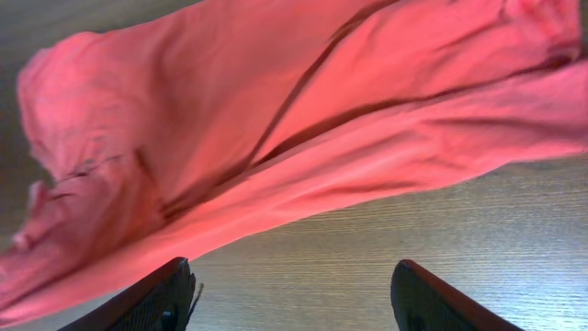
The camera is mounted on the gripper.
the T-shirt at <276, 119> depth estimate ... 32.4 cm
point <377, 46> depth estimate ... 29.0 cm
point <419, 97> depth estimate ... 28.3 cm
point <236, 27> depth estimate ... 34.6 cm
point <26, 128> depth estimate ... 45.3 cm
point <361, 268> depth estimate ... 29.8 cm
